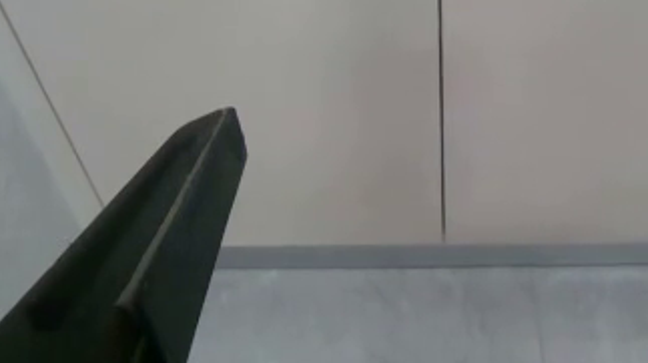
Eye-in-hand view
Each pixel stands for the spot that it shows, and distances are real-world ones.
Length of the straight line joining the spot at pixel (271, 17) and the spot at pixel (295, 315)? 17.5 inches
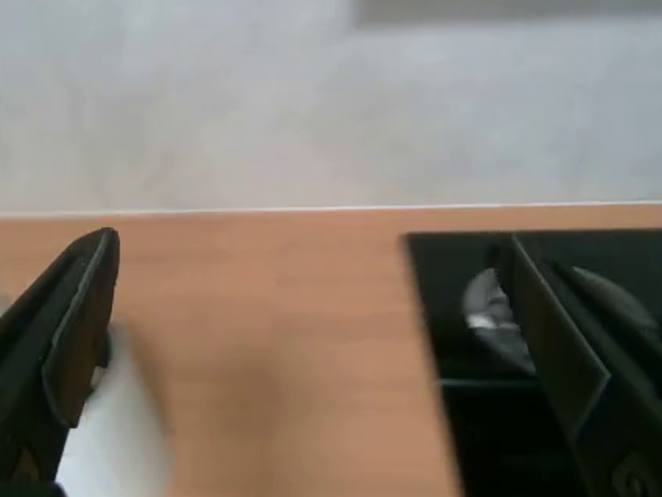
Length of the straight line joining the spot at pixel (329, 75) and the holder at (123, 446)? 22.5 inches
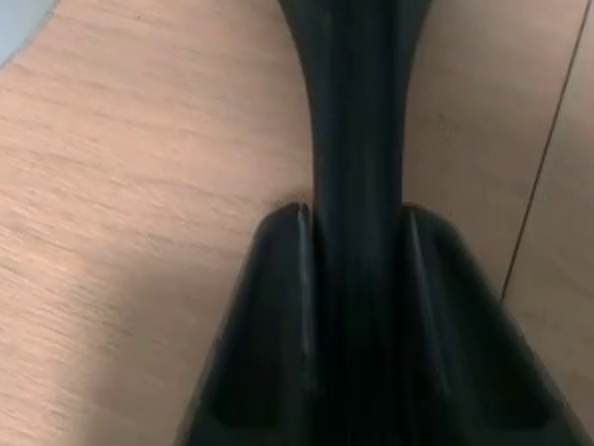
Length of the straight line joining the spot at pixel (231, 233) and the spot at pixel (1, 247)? 2.0 inches
